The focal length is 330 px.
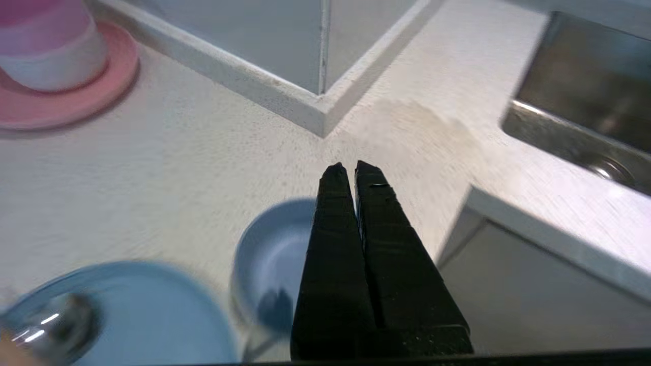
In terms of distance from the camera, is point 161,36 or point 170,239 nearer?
point 170,239

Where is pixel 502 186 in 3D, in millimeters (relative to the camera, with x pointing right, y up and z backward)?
(210, 1, -385)

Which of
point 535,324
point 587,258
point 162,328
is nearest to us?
point 162,328

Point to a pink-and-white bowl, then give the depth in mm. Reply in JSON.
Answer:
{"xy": [50, 46], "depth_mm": 347}

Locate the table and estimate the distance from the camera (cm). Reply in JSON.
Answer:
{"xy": [204, 168], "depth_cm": 35.9}

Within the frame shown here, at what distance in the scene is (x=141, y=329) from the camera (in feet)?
0.823

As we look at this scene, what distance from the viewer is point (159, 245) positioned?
11.92 inches

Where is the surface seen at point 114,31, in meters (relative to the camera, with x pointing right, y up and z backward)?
(-0.292, 0.218, -0.457)

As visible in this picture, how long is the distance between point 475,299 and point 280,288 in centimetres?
43.3

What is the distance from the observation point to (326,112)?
1.214 feet

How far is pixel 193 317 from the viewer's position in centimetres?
25.1

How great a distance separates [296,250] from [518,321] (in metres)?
0.462

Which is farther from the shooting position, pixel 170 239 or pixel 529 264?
pixel 529 264

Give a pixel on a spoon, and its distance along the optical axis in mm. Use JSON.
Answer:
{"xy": [56, 326], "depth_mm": 234}

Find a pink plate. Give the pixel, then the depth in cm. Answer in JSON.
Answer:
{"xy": [68, 95], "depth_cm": 39.0}

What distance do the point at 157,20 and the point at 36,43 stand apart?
0.139m

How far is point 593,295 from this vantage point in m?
0.411

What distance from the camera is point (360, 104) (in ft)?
1.472

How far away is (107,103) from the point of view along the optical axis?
1.300ft

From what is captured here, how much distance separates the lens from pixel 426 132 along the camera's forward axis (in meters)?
0.433

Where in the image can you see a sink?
(584, 102)

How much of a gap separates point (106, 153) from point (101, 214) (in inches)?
3.18
